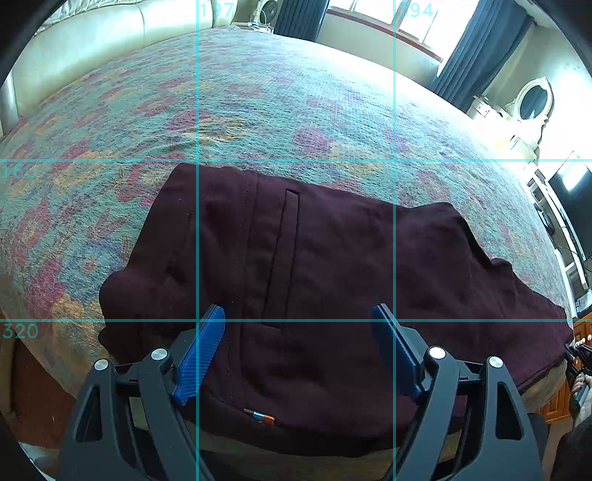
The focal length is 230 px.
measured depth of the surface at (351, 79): 20.0 inches
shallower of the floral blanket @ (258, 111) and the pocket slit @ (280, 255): the pocket slit
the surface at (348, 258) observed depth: 6.2 inches
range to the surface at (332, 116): 12.6 inches
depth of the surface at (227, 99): 11.3 inches
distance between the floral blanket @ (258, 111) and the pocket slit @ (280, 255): 9.9 inches
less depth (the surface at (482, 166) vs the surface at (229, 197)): the surface at (229, 197)
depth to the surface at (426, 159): 13.1 inches
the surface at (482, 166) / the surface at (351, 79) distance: 18.5 inches
